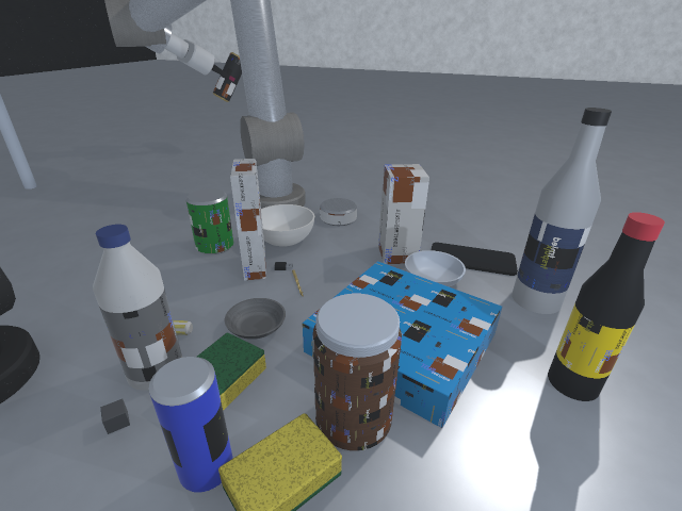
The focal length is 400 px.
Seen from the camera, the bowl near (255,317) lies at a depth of 60.4 cm.
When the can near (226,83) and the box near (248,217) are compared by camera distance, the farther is the can.
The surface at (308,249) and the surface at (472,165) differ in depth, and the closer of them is the surface at (308,249).
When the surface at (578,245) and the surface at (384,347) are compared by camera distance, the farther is the surface at (578,245).
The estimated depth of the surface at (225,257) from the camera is 76.5 cm.
